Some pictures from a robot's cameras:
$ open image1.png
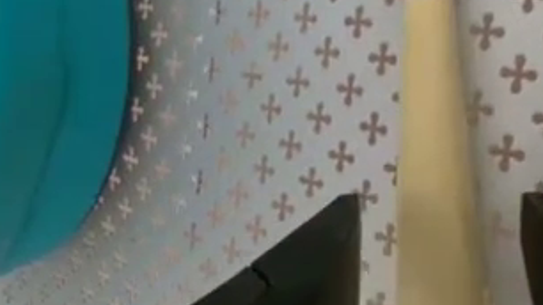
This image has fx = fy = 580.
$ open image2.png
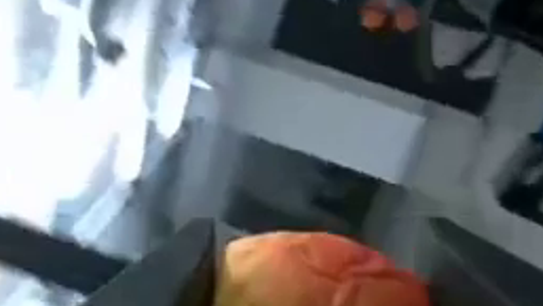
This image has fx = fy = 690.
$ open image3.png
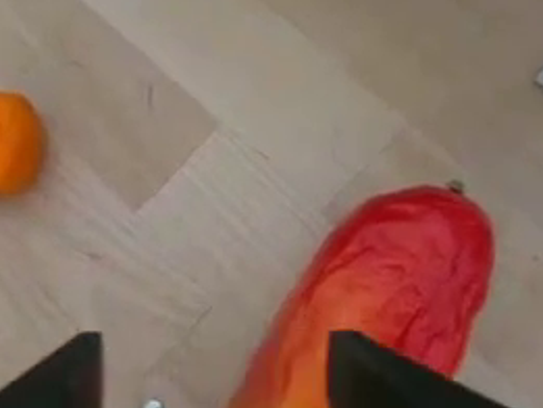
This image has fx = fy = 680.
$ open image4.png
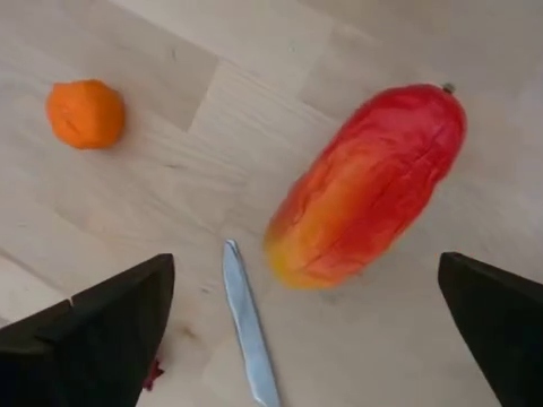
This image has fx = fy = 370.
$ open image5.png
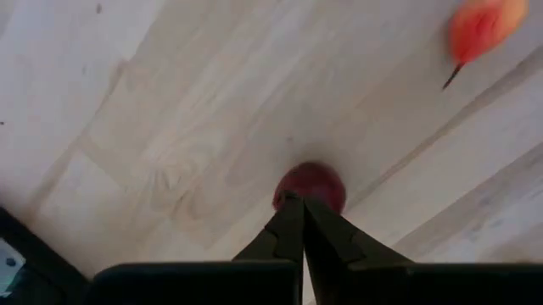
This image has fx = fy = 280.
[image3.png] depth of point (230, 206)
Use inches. 10.0
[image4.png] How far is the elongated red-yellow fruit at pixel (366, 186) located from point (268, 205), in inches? 3.0
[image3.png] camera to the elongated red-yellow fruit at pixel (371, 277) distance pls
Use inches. 7.8
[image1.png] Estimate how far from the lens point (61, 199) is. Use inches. 6.7
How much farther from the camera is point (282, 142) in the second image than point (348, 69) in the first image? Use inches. 196.1
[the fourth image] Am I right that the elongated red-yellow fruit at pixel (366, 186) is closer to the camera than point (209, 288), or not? yes
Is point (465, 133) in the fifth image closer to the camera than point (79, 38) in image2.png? yes
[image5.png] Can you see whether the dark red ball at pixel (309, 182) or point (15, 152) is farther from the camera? point (15, 152)
